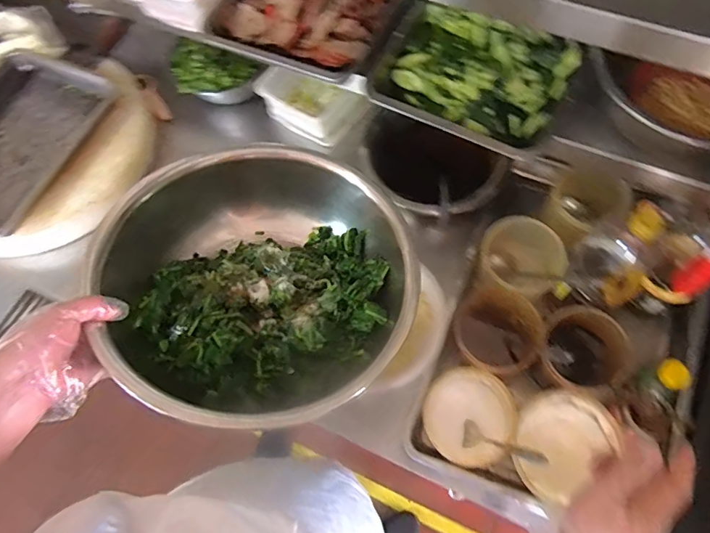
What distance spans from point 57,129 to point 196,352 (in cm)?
70.4

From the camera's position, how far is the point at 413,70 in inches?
28.60

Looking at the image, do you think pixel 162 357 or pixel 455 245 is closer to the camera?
pixel 162 357

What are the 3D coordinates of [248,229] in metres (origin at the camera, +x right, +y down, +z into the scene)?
(-0.164, -0.057, 0.741)

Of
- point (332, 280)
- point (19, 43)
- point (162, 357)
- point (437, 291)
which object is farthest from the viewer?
point (19, 43)

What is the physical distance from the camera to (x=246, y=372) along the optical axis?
0.61m

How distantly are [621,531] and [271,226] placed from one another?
603mm

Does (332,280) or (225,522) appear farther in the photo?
(332,280)

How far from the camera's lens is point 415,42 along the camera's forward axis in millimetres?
764

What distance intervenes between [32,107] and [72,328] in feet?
2.56

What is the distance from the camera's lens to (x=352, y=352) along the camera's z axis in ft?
2.13

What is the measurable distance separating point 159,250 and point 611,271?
26.35 inches

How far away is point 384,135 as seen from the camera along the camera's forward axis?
0.95 m

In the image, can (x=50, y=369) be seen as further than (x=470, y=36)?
No

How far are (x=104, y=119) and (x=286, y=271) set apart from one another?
589 millimetres

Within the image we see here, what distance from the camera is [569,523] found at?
443mm

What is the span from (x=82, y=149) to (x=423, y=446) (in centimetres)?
83.7

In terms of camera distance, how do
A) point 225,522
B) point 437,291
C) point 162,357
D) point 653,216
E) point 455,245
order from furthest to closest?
point 455,245 → point 437,291 → point 162,357 → point 653,216 → point 225,522

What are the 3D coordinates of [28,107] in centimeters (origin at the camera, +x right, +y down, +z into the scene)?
(-68.0, -33.5, 104.0)

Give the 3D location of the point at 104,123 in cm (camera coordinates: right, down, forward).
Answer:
(-49.0, -28.2, 96.5)

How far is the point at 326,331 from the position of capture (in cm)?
64.2

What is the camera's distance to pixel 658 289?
70.3 centimetres

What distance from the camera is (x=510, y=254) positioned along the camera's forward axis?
2.582ft
